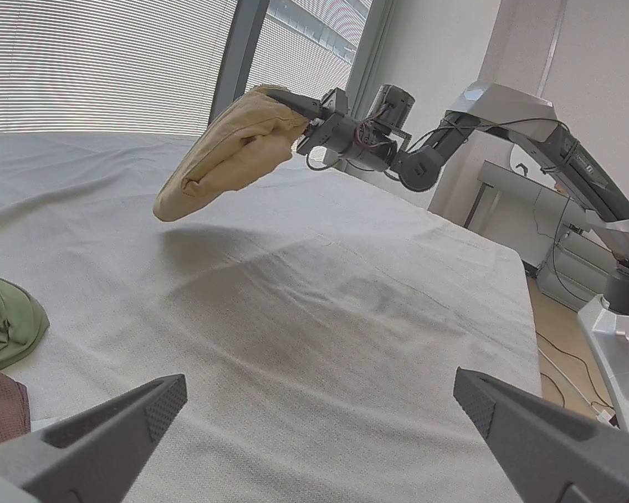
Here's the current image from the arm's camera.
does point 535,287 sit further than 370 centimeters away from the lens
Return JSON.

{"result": false}

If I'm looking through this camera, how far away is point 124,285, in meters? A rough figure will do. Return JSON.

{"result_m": 0.30}

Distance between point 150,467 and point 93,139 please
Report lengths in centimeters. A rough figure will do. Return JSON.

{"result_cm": 101}

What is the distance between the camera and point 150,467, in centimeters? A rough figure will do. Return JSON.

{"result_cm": 16}

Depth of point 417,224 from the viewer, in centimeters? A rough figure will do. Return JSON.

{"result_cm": 92}

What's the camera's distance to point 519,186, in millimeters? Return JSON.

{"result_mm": 1993}

